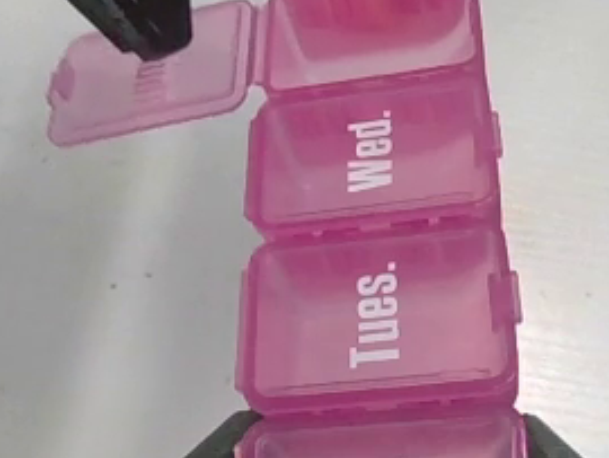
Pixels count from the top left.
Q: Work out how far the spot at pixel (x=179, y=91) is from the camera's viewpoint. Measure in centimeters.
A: 15.9 cm
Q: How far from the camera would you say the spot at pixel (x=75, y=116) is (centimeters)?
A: 16.3 cm
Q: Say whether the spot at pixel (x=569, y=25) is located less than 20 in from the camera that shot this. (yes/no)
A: yes
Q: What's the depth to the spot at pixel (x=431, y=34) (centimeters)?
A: 14.9 cm
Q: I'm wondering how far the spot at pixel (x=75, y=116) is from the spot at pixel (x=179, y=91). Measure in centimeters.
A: 2.0 cm
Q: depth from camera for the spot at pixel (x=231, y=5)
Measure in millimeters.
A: 164 mm
